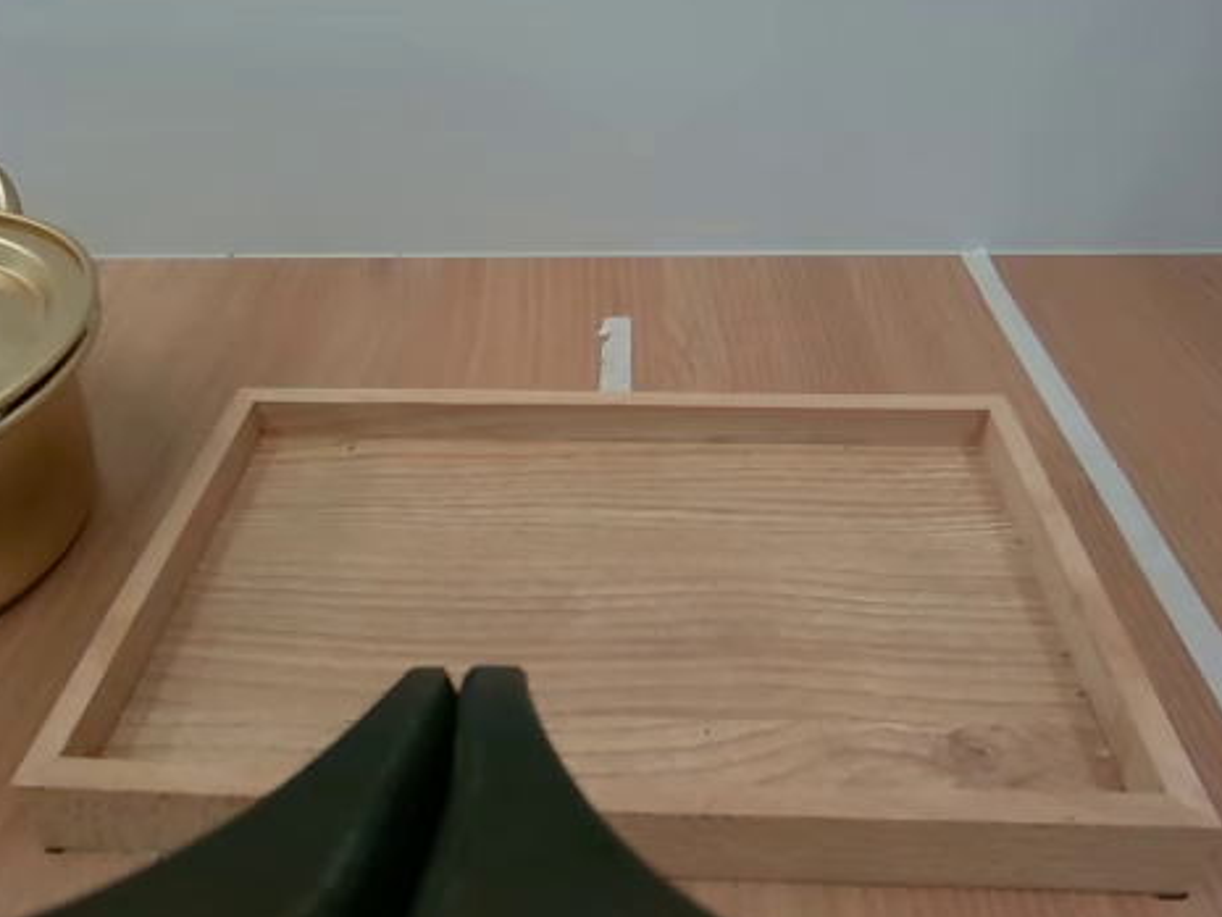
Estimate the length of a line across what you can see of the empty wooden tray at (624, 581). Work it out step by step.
Actual span ≈ 26.2 cm
Opposite edges: (106, 614), (1133, 647)
Span in pixels = sqrt((1133 - 106)^2 + (647 - 614)^2) = 1028 px
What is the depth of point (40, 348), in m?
0.28
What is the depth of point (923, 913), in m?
0.22
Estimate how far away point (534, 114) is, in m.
0.44
